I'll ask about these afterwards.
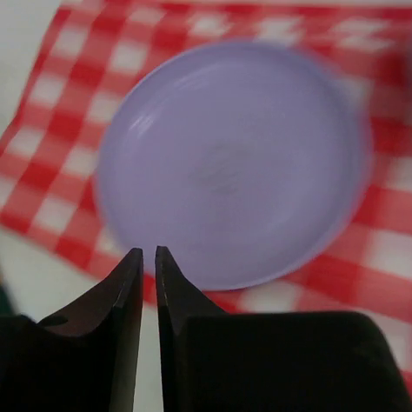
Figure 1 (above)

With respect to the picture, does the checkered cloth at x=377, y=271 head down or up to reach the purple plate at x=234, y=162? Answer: up
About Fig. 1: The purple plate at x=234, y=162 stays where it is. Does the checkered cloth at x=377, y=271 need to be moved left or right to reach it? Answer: left
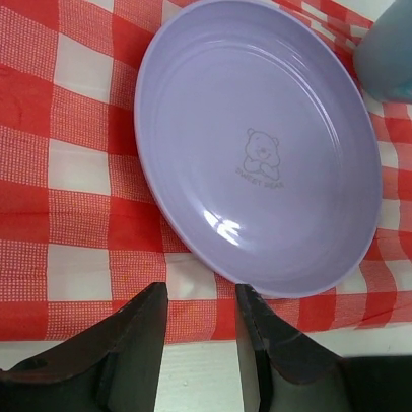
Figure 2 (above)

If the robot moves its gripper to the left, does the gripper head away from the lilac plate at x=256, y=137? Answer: yep
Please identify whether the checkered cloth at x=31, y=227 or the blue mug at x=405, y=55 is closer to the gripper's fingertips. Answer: the checkered cloth
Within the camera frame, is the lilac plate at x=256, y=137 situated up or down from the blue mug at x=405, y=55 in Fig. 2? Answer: down
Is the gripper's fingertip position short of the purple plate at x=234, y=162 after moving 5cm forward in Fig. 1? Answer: yep
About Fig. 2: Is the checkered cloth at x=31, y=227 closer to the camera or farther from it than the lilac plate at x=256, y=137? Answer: closer
